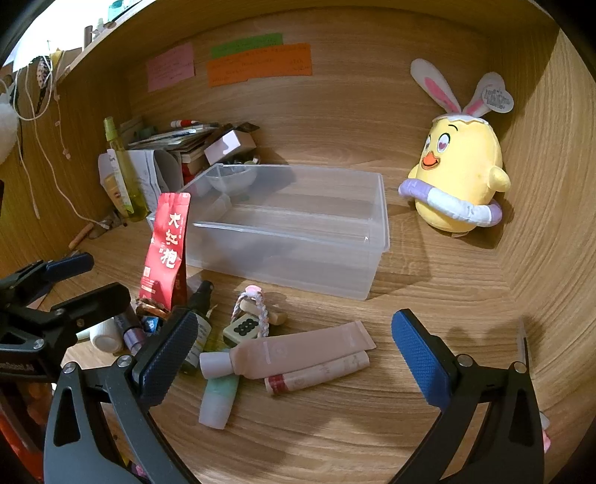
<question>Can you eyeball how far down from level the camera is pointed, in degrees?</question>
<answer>Around 38 degrees</answer>
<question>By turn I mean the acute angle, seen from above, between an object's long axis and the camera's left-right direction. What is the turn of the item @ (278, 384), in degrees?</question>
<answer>Around 16 degrees</answer>
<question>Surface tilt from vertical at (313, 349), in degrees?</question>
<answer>Around 75 degrees</answer>
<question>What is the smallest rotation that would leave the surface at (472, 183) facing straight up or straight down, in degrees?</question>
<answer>Around 69 degrees</answer>
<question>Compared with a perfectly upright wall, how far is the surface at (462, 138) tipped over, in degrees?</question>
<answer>Around 38 degrees</answer>
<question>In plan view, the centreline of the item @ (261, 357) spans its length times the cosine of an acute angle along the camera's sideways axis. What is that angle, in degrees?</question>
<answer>Around 16 degrees</answer>
